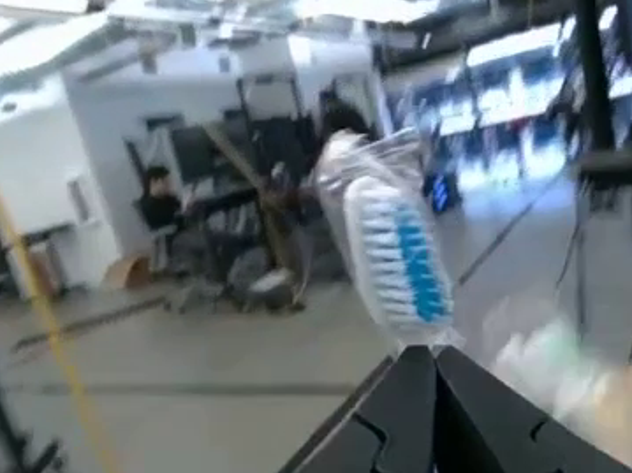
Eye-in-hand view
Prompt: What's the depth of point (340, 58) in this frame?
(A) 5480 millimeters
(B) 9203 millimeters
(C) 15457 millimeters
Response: A

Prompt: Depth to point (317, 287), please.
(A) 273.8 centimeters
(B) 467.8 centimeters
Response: B

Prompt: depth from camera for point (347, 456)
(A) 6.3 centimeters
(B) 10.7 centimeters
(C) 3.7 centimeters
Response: A

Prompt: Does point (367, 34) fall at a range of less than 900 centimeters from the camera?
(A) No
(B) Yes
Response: B

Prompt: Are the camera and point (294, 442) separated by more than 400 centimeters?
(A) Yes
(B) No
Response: B

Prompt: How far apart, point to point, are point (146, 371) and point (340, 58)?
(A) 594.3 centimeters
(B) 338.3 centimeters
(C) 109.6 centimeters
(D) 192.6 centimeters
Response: B

